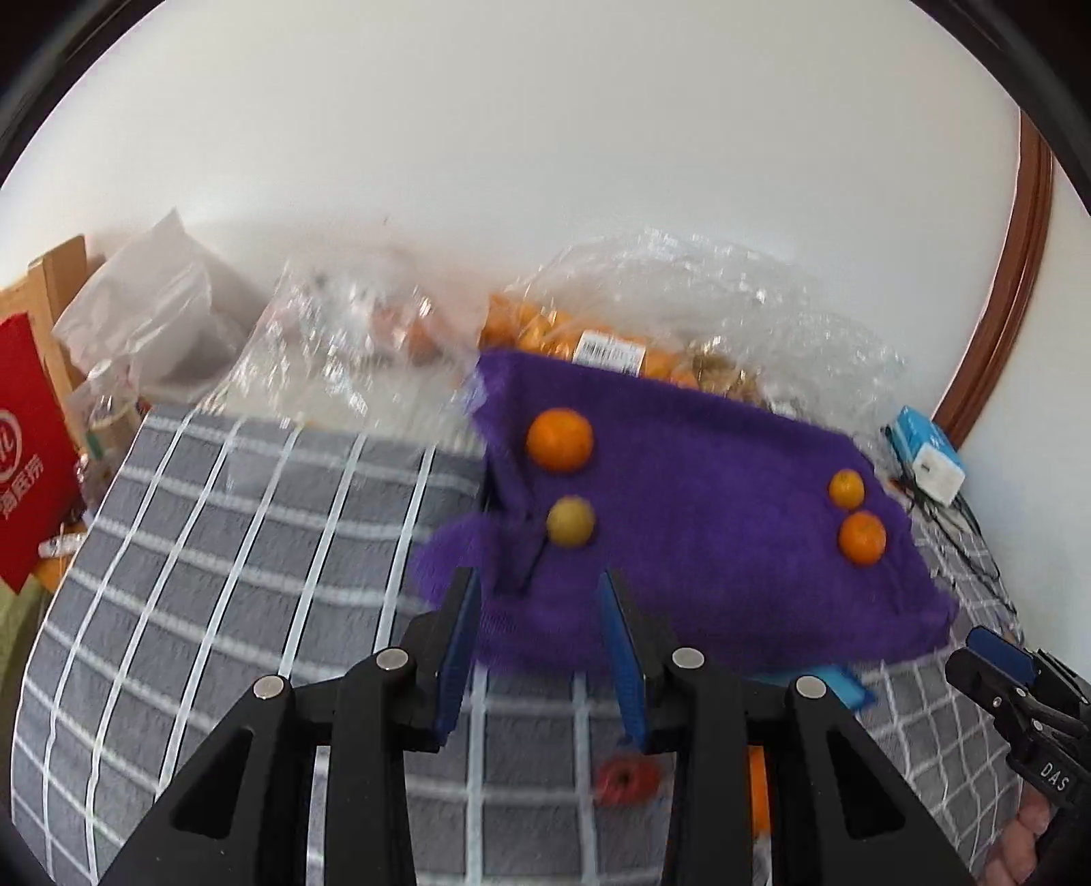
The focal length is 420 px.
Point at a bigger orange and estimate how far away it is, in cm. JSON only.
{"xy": [863, 537], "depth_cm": 23.2}
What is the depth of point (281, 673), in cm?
13.7
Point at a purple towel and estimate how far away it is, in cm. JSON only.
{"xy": [710, 546], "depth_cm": 23.3}
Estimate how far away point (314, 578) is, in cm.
17.4
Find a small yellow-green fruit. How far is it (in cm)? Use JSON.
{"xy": [570, 522], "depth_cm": 20.2}
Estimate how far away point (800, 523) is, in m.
0.27
